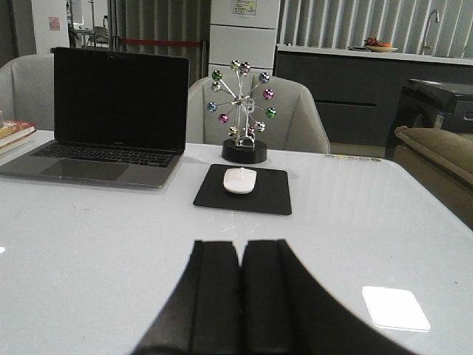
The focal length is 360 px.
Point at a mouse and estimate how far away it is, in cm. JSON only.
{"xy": [239, 180], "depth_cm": 63.5}
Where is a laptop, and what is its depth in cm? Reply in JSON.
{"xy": [111, 117], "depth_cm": 81.5}
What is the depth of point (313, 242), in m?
0.510
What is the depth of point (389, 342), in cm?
7.2
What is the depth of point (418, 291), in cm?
42.9
